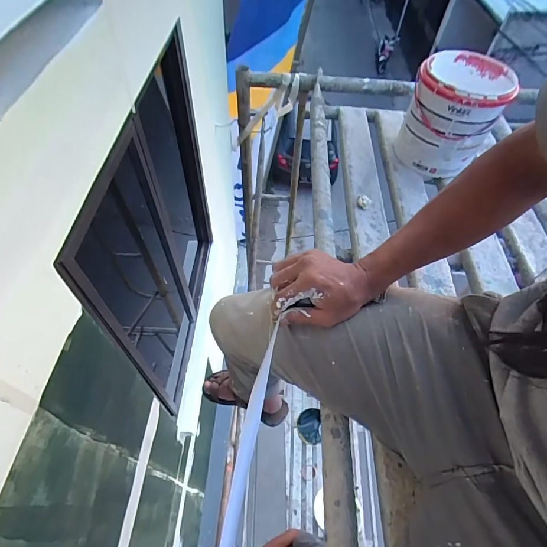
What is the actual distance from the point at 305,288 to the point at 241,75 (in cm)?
80.4

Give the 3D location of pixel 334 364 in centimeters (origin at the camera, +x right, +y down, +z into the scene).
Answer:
(7.7, 11.5, 44.1)

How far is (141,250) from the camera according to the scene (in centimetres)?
184.5

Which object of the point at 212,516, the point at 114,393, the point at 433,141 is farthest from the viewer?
the point at 212,516

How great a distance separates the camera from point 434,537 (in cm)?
34.5

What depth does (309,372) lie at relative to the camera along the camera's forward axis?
0.466 meters

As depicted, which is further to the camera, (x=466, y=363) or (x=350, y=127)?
(x=350, y=127)

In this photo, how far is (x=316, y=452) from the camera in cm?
215.2

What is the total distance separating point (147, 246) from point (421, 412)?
5.581 feet

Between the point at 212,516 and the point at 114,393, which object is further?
the point at 212,516

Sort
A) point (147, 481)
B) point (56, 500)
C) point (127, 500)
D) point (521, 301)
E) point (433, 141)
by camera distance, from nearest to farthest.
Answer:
point (521, 301), point (56, 500), point (433, 141), point (127, 500), point (147, 481)

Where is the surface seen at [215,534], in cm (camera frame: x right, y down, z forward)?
(-37.1, 167.8, 224.3)

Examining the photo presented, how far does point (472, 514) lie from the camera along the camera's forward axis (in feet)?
1.088

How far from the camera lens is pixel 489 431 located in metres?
0.350

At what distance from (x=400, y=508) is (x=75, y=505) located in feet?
2.055

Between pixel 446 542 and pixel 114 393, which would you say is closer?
pixel 446 542

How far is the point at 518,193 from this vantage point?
41.5cm

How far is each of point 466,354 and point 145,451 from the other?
41.09 inches

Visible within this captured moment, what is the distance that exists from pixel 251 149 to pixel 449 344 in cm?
104.5

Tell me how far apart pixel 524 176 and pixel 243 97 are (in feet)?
2.827

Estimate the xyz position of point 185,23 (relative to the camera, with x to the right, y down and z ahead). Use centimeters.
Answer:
(-33.3, -94.3, 131.5)

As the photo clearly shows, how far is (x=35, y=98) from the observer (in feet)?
2.940

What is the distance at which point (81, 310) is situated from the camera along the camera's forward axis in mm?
684
